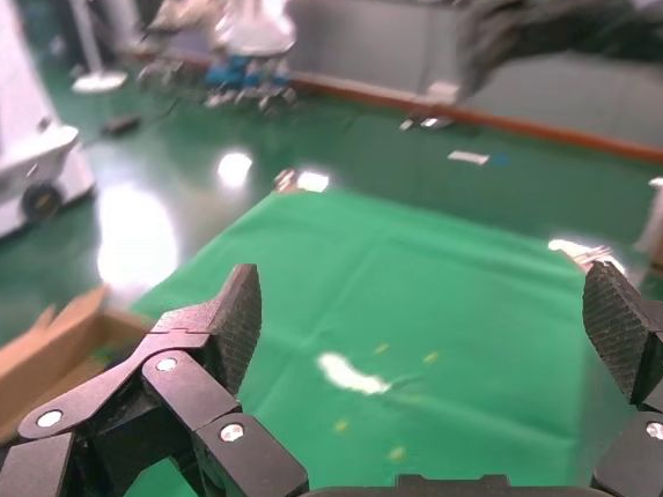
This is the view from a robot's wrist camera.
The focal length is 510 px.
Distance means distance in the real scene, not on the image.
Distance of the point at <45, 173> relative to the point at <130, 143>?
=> 74.0 cm
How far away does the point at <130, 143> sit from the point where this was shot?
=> 317.9 cm
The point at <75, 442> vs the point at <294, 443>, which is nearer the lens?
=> the point at <75, 442>
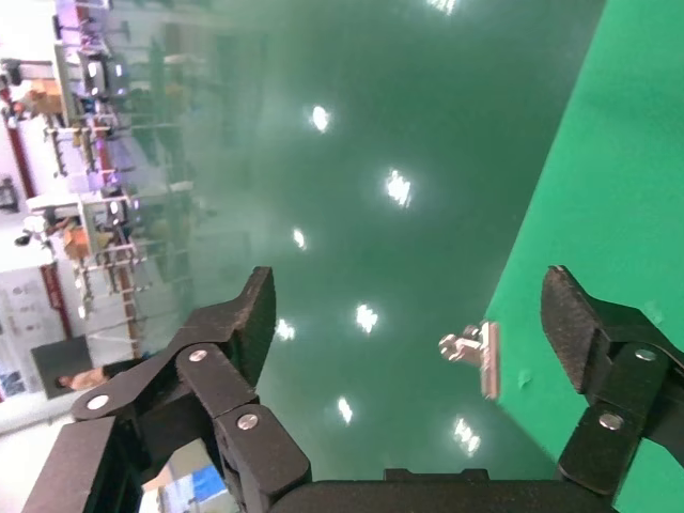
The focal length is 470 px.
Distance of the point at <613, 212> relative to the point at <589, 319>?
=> 20.2 cm
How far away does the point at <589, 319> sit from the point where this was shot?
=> 12.4 cm
